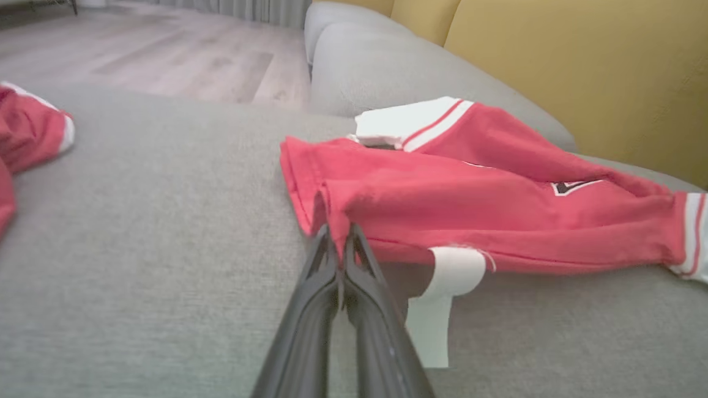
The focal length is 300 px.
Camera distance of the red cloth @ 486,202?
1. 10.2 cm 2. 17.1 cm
2.

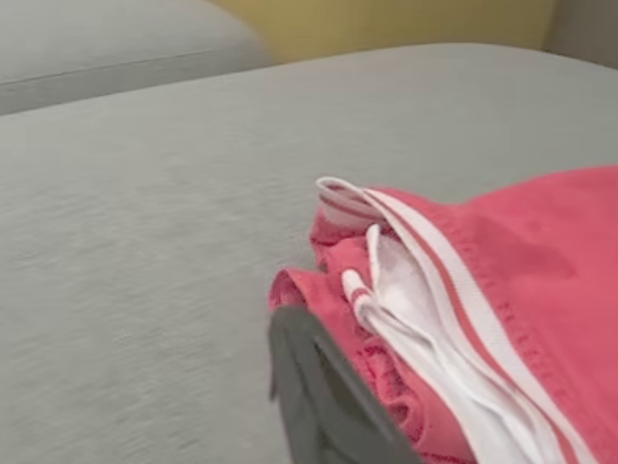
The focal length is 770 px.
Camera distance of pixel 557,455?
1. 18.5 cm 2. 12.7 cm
1.

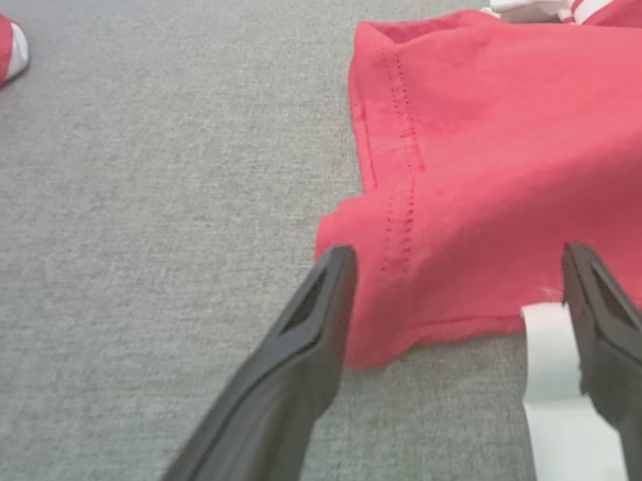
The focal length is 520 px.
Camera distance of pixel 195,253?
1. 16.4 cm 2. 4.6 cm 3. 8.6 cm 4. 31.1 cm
1.

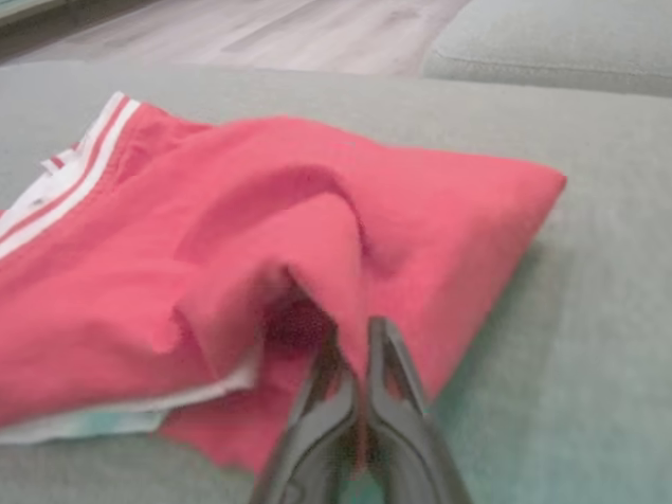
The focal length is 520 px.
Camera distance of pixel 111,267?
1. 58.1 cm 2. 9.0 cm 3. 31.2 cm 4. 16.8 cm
4.

